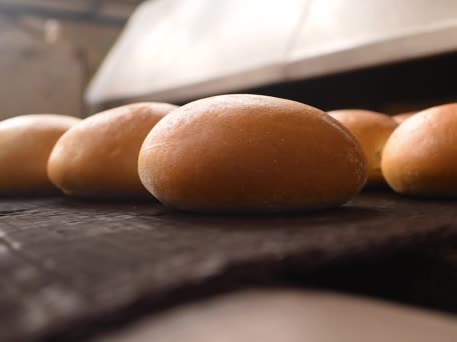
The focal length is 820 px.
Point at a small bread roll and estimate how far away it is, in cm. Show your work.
Pixel: (251, 157)
Endpoints: (140, 155), (365, 159)
Span in pixels = √((365 - 140)² + (159 - 155)²) = 225 px
Real span ≈ 13.0 cm
Depth = focal length · real span / span in pixels = 820 · 13.0 / 225 = 47.4 cm
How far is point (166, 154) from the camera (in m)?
0.49
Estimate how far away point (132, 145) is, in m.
0.57
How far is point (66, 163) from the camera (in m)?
0.59
